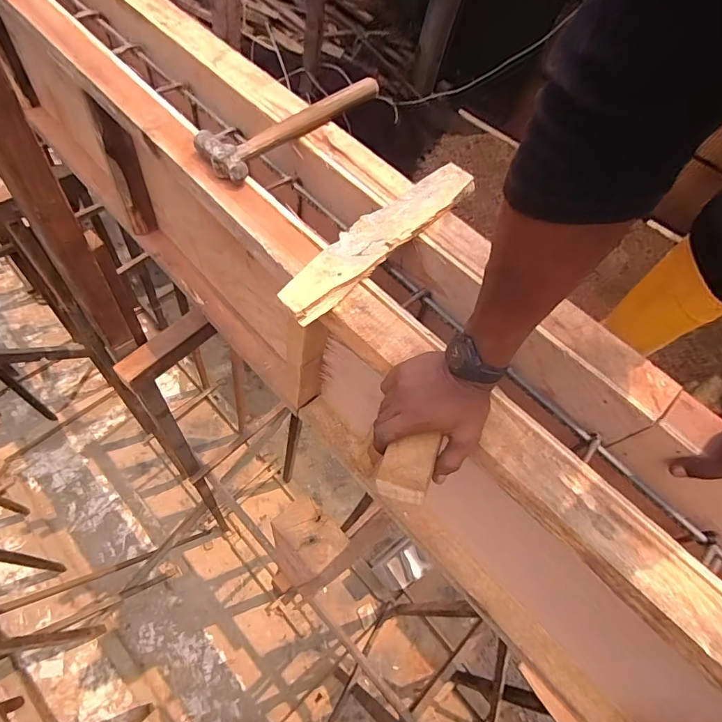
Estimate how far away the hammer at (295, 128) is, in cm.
64.0
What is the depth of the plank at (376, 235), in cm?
56.3
